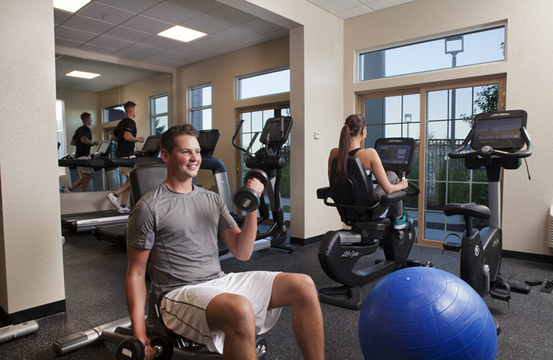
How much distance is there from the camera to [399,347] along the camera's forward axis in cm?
140

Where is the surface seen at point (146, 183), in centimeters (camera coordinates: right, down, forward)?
(-86, 3, 252)

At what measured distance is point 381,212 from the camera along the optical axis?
289 cm

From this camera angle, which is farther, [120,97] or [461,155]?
[120,97]

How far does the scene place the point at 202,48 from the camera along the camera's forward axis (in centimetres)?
597

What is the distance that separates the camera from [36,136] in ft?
7.70

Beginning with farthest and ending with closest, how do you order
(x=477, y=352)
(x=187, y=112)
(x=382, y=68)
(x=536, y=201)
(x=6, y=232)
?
(x=187, y=112) → (x=382, y=68) → (x=536, y=201) → (x=6, y=232) → (x=477, y=352)

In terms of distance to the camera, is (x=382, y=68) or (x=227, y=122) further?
(x=227, y=122)

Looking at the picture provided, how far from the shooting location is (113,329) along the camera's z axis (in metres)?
2.11

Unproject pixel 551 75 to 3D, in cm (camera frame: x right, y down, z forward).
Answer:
(253, -96, 350)

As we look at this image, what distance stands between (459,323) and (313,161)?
3293 millimetres

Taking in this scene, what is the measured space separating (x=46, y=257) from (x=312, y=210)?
2.88m

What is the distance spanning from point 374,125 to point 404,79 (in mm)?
667

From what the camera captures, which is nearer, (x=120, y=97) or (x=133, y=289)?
(x=133, y=289)

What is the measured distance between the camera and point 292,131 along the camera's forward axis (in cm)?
457

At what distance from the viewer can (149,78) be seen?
6.92m

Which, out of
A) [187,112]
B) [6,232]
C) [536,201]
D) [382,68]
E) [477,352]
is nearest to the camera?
[477,352]

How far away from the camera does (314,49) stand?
14.8ft

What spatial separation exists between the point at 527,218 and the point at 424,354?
9.95ft

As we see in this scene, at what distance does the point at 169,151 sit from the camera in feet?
5.35

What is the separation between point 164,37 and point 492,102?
4293mm

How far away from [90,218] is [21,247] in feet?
8.09

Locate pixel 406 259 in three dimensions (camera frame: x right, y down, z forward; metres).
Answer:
(1.10, 0.67, 3.23)
